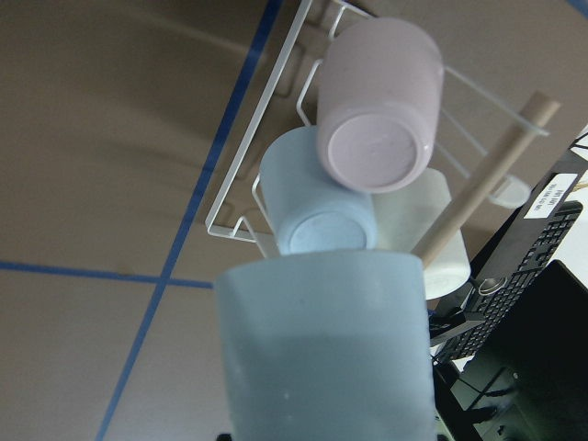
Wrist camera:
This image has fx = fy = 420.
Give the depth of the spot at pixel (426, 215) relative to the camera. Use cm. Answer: 30.0
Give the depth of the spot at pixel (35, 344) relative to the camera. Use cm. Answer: 44.1
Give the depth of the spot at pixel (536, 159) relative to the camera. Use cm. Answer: 50.0
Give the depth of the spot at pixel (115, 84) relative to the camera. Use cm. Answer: 30.5
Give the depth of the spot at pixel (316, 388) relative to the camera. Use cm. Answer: 11.4
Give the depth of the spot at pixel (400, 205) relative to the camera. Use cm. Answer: 30.7
